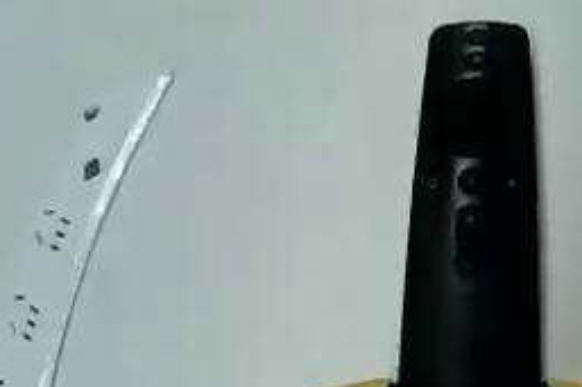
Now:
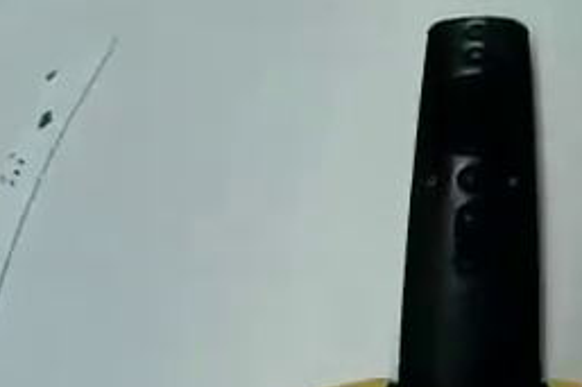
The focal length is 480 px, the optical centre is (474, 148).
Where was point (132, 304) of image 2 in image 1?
out of view
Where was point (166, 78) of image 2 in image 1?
[238, 121]
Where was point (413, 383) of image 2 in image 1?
on the gripper
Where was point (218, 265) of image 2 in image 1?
[351, 349]
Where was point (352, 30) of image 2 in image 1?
hidden
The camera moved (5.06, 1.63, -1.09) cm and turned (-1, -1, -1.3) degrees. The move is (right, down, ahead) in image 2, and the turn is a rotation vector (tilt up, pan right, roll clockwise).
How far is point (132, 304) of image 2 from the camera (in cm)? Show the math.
Same point in image 1: out of view, so can't triangulate
Depth by eye: about 13.3 cm
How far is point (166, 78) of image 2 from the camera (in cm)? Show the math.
Same point in image 1: (238, 121)
Lens distortion: too large to triangulate
Depth by eye: about 18.2 cm
